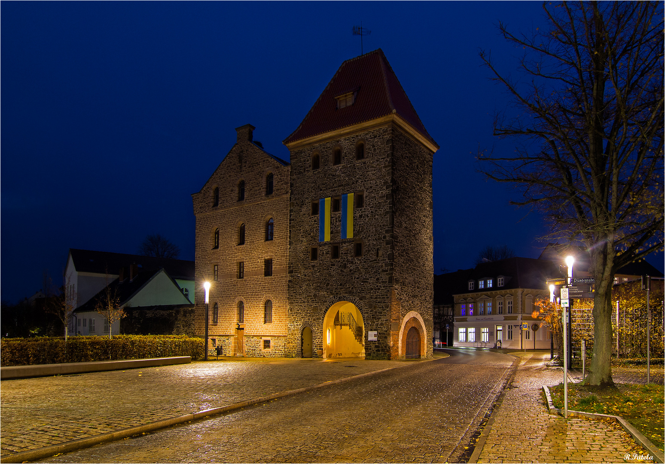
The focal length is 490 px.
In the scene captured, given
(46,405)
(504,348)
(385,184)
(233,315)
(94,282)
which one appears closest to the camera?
(46,405)

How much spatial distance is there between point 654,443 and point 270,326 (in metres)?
24.7

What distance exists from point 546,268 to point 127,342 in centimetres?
4146

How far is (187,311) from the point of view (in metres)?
35.5

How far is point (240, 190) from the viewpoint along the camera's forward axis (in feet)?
109

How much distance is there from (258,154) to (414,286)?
1330 cm

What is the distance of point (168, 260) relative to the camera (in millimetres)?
64688

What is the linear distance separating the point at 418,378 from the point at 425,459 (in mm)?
10032

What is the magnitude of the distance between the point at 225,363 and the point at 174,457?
16.3 m

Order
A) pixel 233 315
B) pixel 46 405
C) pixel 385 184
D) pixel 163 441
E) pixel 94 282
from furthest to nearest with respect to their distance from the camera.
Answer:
pixel 94 282 > pixel 233 315 > pixel 385 184 > pixel 46 405 > pixel 163 441

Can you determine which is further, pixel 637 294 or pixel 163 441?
pixel 637 294

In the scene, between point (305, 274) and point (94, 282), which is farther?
point (94, 282)

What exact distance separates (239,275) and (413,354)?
12.5 metres

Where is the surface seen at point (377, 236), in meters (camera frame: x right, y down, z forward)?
(2.43, 0.26, 26.25)

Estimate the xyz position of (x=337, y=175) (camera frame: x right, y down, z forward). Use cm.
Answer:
(31, -324, 2836)

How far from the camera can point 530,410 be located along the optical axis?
33.6 ft

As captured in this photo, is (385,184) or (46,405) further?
(385,184)

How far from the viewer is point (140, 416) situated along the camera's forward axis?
926cm

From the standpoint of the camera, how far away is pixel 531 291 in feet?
151

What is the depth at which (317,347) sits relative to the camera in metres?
27.5

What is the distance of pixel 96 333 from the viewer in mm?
49969

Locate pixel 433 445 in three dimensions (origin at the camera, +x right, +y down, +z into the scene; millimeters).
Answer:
(1520, 3219, 7398)

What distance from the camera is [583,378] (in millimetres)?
14305
